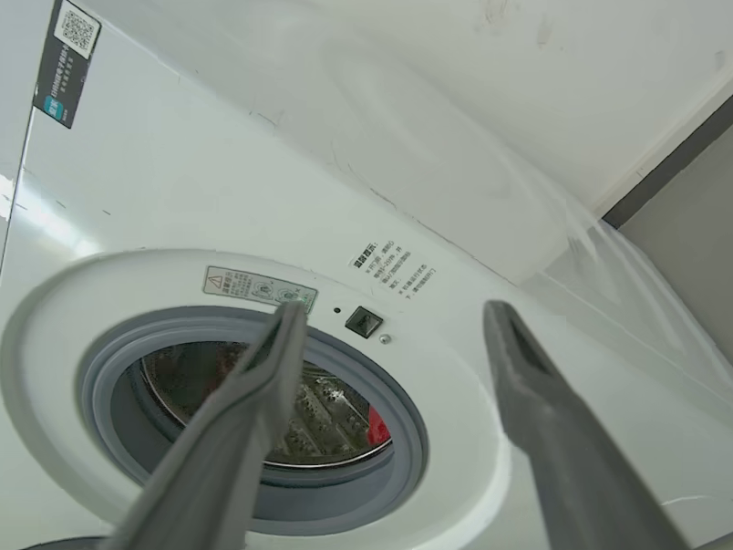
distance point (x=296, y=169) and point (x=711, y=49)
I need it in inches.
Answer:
That's roughly 32.4 in.
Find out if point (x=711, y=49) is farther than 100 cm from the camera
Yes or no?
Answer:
No.
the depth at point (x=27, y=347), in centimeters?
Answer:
Looks like 40.1 cm.
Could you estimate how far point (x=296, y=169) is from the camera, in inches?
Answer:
The camera is 10.4 in from point (x=296, y=169).
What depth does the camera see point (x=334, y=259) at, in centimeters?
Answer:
About 29.3 cm from the camera.
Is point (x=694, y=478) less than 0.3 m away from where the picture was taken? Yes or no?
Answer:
No.
